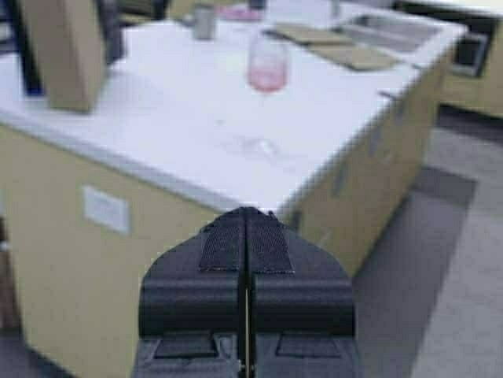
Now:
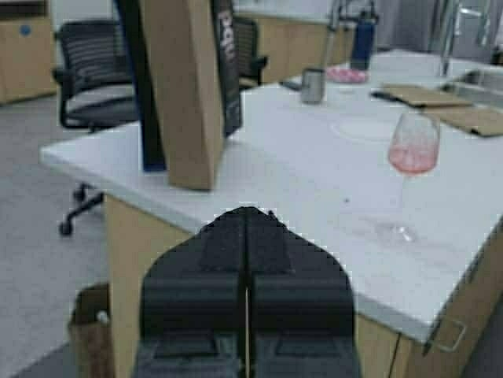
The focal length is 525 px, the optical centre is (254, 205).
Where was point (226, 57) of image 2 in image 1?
out of view
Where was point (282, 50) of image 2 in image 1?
out of view
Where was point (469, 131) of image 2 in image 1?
[347, 66]
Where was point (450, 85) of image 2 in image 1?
[343, 28]
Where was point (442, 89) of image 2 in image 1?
[335, 31]
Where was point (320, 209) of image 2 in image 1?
[193, 129]
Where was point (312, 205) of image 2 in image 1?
[186, 126]
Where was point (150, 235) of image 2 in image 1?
[34, 159]
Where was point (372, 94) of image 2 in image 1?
[264, 32]
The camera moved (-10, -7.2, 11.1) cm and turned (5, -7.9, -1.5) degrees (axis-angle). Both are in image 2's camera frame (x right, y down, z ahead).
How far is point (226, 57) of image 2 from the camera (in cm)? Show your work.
Same point in image 1: out of view, so can't triangulate
Estimated depth ~ 118.9 cm
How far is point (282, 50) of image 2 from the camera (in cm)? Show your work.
Same point in image 1: out of view, so can't triangulate
Estimated depth ~ 480.4 cm
